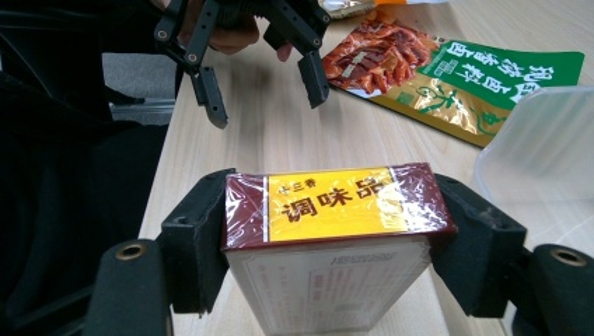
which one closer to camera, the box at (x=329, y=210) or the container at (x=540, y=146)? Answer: box
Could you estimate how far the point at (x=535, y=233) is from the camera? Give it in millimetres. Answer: 206
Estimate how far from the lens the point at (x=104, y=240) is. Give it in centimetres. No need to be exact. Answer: 28
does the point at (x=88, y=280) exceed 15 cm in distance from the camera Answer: yes
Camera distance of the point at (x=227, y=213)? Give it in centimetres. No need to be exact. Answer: 7
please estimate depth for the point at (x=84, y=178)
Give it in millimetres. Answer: 310
